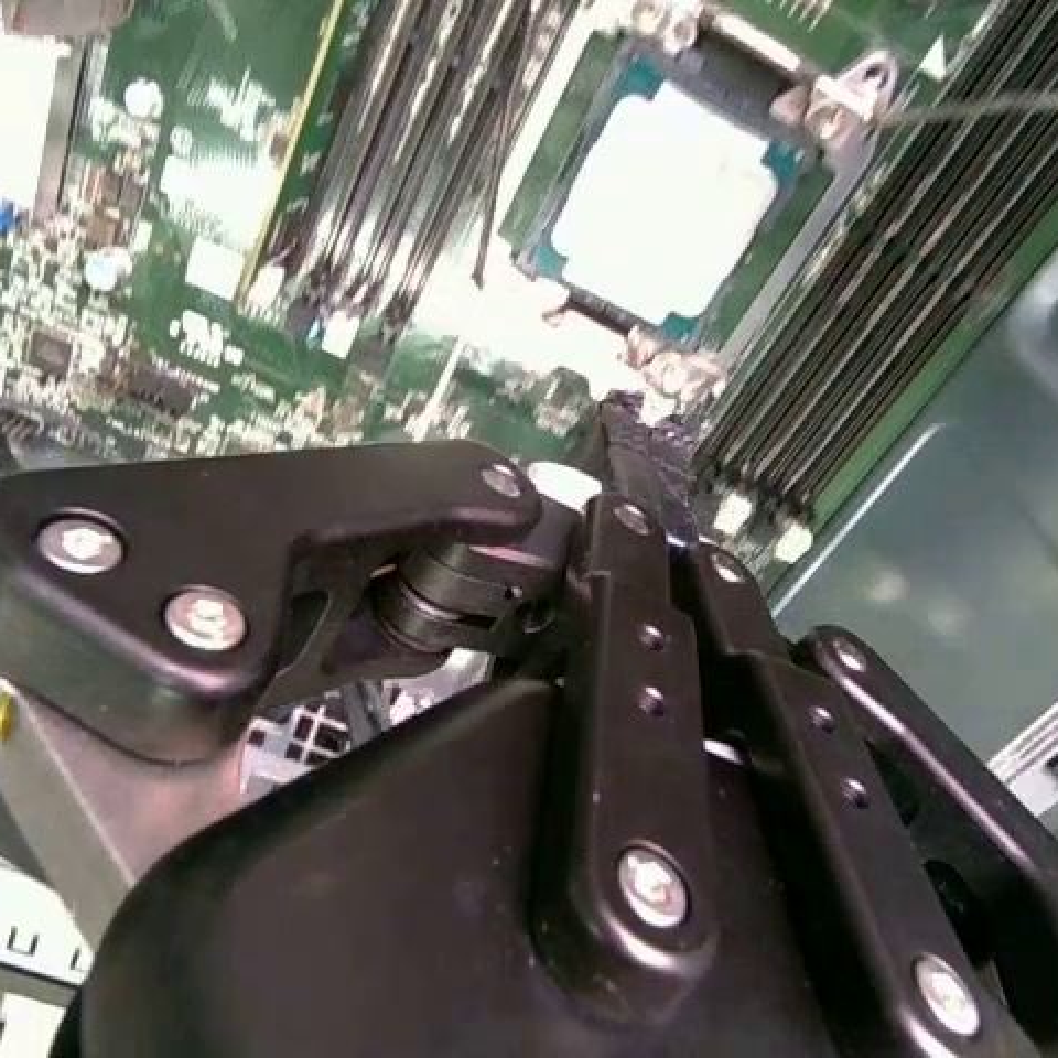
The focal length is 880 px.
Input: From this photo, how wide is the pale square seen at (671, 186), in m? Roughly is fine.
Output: 0.04 metres
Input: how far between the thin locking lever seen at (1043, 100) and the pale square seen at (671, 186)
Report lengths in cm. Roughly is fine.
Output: 8 centimetres
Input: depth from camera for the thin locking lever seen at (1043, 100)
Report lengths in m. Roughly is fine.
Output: 0.19 metres
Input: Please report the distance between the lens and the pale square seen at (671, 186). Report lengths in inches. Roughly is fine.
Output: 8 inches
